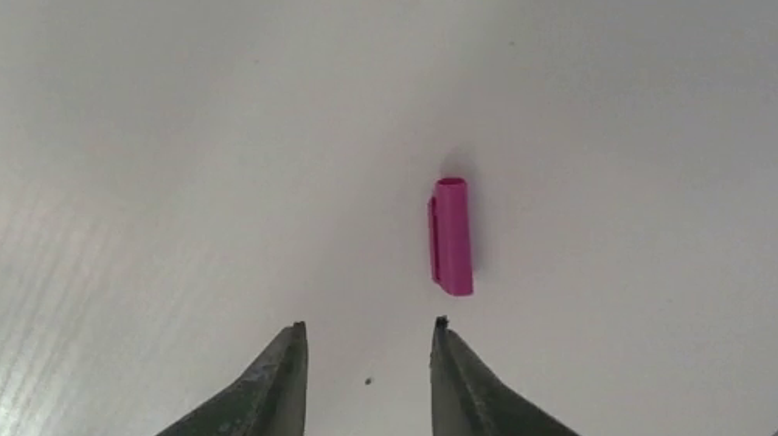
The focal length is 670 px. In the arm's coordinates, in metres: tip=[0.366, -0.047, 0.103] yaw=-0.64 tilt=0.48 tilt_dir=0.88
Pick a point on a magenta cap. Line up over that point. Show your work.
Magenta cap: at (451, 230)
Spot straight below the gripper: (364, 207)
Gap right in the picture ≈ 0.029 m
Gap up in the picture ≈ -0.006 m
Picture right, in the arm's axes = (cos(yaw), sin(yaw)) = (cos(-0.64), sin(-0.64)) = (0.802, -0.597)
Picture up, in the arm's axes = (-sin(yaw), cos(yaw)) = (0.597, 0.802)
Move = gap right · picture right + gap up · picture up = 0.029 · (0.802, -0.597) + (-0.006) · (0.597, 0.802) = (0.020, -0.022) m
Goal = tip + move = (0.366, -0.047) + (0.020, -0.022) = (0.386, -0.069) m
Distance to move = √(0.020² + (-0.022)²) = 0.030 m
Lined up already (within 0.02 m)? 0.030 ≥ 0.02, so no
